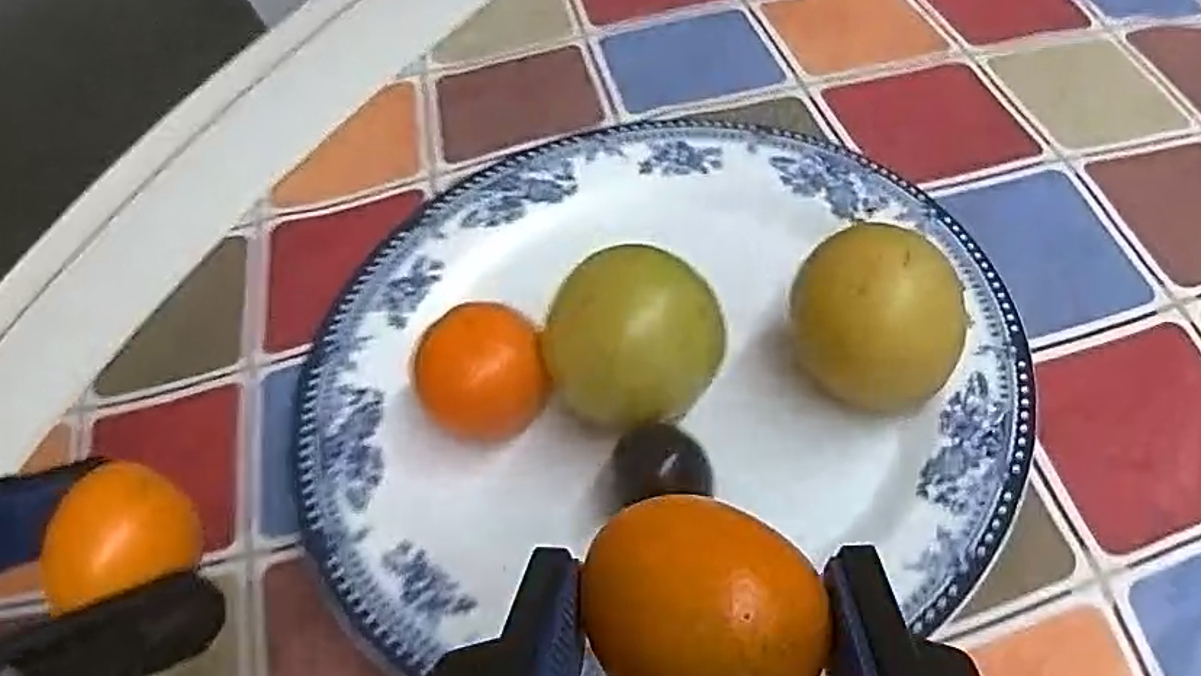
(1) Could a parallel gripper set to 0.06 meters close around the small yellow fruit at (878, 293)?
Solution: Yes.
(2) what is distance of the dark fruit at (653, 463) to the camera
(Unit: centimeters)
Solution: 22.1 centimeters.
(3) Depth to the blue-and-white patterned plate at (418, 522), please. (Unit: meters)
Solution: 0.235 meters.
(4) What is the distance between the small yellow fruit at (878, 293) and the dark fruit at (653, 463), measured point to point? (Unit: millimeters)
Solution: 70 millimeters.
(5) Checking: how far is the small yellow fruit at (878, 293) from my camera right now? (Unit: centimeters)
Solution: 22.3 centimeters.
